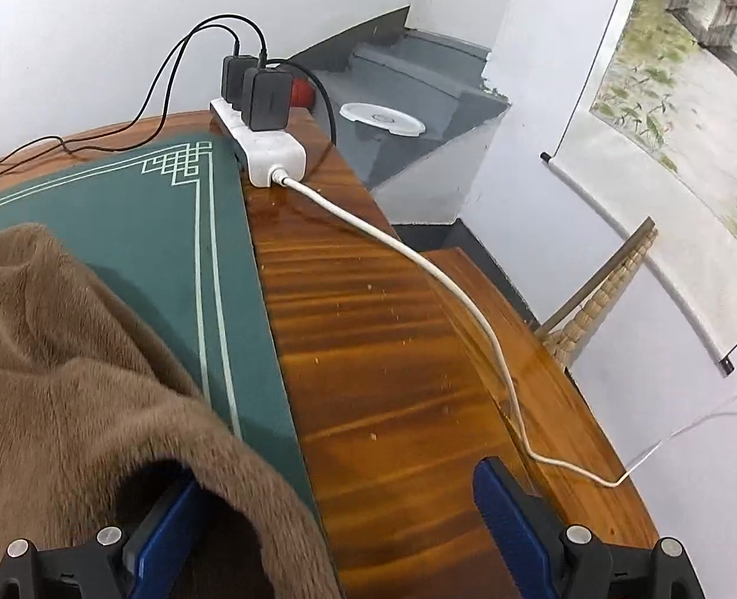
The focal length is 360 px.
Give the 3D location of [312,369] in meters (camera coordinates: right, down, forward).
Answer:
(-0.033, 0.040, 0.208)

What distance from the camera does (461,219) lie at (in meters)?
1.380

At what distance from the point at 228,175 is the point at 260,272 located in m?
0.155

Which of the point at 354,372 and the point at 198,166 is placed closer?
the point at 354,372

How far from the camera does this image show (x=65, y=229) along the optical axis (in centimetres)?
24.1

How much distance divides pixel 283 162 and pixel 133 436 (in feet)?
1.000

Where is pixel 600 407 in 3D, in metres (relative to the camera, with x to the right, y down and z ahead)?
(0.710, 0.291, 0.905)

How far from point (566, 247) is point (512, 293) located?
0.281 m

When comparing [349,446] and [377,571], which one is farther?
[349,446]

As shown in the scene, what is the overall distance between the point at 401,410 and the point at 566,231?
3.288 feet

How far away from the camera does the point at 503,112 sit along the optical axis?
1.088 metres

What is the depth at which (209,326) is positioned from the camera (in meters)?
0.208

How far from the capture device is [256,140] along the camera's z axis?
0.351 m

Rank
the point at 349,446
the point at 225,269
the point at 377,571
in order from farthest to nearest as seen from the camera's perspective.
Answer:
the point at 225,269, the point at 349,446, the point at 377,571

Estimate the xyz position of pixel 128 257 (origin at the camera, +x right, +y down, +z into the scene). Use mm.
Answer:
(-180, -39, 233)

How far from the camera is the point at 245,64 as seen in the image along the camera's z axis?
1.233 ft

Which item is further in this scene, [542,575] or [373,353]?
[373,353]

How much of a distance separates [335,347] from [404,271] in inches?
4.01

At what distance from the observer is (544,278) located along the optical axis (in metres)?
1.082

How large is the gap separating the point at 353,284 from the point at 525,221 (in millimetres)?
1026

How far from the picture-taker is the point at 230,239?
27.1cm

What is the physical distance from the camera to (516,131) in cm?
104.9

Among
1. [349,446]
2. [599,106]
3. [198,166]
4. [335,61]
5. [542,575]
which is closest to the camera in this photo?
[542,575]
